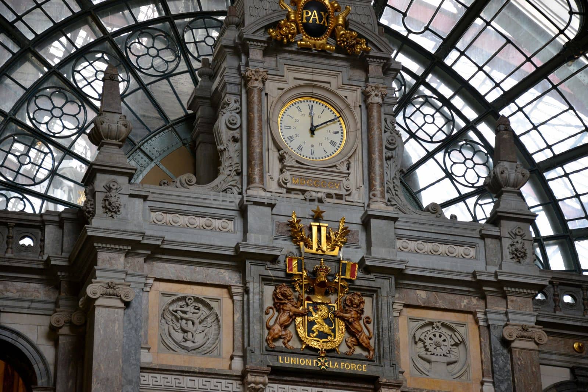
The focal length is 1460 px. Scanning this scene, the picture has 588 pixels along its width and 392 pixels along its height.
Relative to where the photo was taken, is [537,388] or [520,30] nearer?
[537,388]

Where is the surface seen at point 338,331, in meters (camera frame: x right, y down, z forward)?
(0.92, 2.82, 30.12)

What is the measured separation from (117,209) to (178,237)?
1390 mm

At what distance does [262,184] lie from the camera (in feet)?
101

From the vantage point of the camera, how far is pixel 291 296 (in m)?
30.1

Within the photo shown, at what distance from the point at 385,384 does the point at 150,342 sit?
191 inches

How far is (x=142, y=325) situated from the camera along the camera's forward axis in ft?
95.6

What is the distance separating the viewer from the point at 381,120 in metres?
32.4

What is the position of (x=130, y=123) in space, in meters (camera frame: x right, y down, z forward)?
(-3.48, -1.54, 30.89)

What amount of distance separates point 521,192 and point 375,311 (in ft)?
29.4

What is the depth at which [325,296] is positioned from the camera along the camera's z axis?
99.6 feet

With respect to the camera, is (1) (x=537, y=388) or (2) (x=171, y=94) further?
(2) (x=171, y=94)

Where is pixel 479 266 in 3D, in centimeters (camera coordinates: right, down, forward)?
(403, 153, 3161)

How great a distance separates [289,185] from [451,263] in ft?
12.8

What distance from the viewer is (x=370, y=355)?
98.5ft

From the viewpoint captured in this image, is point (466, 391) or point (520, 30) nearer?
point (466, 391)

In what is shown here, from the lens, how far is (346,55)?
3284 centimetres

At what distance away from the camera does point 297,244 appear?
30.6 metres

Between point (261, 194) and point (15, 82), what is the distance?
8234 mm

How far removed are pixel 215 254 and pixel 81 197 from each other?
620cm

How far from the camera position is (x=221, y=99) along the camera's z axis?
32562mm
